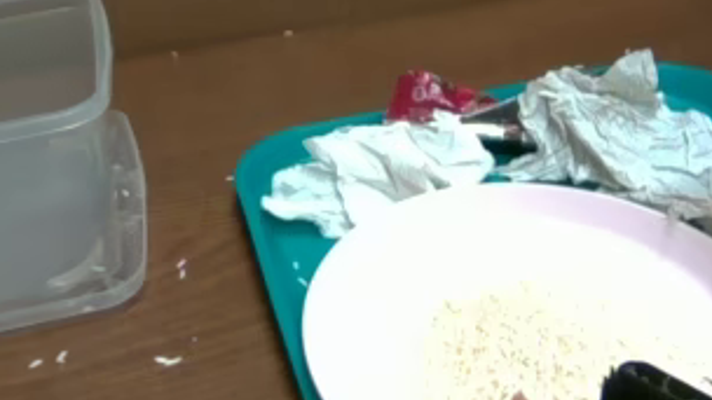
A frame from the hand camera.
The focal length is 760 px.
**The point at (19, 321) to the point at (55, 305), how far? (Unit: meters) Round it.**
0.02 m

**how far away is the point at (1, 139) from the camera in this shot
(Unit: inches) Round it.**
11 in

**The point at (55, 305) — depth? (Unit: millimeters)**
352 mm

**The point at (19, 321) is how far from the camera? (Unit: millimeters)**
347 mm

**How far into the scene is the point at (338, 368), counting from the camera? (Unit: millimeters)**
311 mm

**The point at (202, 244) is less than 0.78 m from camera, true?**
Yes

